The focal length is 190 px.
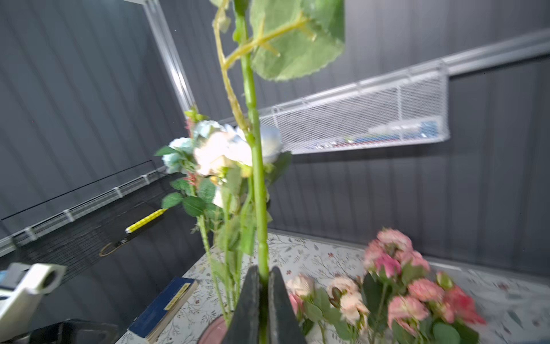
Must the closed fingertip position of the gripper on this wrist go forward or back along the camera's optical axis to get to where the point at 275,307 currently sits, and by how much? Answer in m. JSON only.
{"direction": "back", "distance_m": 0.027}

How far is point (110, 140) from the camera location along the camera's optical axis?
62.8cm

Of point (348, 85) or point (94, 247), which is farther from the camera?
point (94, 247)

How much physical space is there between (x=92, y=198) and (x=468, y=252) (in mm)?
1048

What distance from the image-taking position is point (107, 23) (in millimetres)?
634

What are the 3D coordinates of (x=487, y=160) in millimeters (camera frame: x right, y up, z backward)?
(470, 14, -406)

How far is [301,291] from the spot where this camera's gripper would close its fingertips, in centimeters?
49.0

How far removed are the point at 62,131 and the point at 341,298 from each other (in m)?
0.846

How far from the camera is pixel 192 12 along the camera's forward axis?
662 millimetres

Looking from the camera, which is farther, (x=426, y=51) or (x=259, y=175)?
(x=426, y=51)

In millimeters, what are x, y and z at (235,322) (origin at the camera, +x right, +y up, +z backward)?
(-9, -46, -61)

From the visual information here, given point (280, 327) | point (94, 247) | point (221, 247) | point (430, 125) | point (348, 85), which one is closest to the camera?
point (280, 327)

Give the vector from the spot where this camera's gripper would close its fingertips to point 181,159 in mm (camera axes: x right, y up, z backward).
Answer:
(-151, 64, -256)

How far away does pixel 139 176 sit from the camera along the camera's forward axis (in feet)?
2.258

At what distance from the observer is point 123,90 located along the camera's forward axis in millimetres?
664

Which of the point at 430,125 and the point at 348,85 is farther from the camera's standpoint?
the point at 348,85

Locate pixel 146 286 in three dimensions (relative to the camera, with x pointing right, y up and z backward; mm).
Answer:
(-430, -404, -700)

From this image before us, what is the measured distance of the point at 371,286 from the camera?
0.421m

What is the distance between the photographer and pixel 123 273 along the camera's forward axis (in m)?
0.648

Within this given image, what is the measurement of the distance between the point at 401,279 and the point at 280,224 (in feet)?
1.581

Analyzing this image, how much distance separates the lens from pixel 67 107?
55.2cm

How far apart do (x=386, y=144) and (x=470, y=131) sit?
0.194 meters

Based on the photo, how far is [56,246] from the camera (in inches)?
20.38

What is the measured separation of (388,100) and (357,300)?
1.358ft

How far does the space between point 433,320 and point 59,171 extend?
94.2cm

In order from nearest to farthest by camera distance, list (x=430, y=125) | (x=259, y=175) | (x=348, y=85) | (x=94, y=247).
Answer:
(x=259, y=175) → (x=430, y=125) → (x=348, y=85) → (x=94, y=247)

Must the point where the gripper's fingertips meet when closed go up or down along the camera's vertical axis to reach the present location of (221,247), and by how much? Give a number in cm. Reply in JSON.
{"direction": "down", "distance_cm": 6.4}
